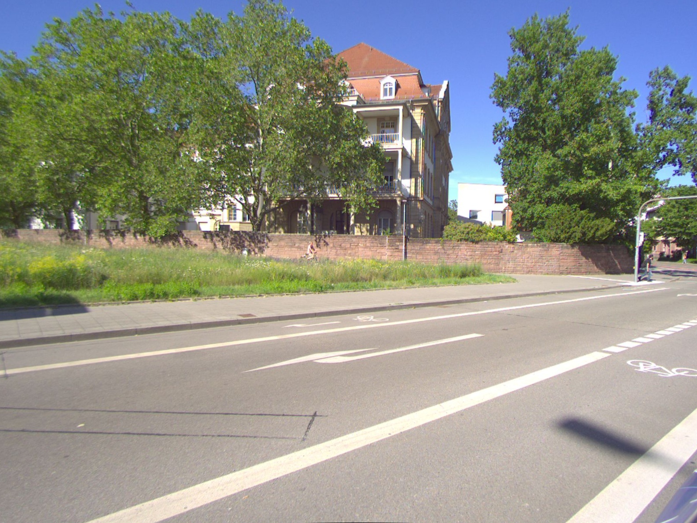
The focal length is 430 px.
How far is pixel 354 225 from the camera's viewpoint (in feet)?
134

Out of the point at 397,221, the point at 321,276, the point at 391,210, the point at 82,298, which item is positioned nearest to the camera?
the point at 82,298

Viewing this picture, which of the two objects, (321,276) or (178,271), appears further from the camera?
(321,276)

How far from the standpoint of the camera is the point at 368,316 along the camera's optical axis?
10.7 metres

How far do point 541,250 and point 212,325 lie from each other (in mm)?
27505

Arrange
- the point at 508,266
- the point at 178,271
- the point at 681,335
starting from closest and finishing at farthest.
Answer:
1. the point at 681,335
2. the point at 178,271
3. the point at 508,266

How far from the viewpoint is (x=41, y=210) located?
65.1 m

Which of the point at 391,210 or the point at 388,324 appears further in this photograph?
the point at 391,210

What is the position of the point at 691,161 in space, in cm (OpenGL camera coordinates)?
(2351, 660, -2886)

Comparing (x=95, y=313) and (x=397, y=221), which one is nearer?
(x=95, y=313)

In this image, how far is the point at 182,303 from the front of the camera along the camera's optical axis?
433 inches

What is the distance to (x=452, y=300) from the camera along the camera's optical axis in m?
14.0

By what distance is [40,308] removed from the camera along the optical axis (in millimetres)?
9590

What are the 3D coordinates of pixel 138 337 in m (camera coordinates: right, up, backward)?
(-3.71, -1.29, -7.77)

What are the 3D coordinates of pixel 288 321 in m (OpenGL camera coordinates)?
(-1.35, -1.29, -9.79)

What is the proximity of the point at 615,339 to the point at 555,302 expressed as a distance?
267 inches

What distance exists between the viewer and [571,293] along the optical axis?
17.8 meters

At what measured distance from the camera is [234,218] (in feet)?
227

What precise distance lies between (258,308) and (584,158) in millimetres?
30545

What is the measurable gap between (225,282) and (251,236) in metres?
19.2

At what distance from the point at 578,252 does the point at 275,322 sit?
96.6 ft

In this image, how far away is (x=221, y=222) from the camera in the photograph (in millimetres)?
70964

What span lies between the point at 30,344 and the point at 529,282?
1960 centimetres
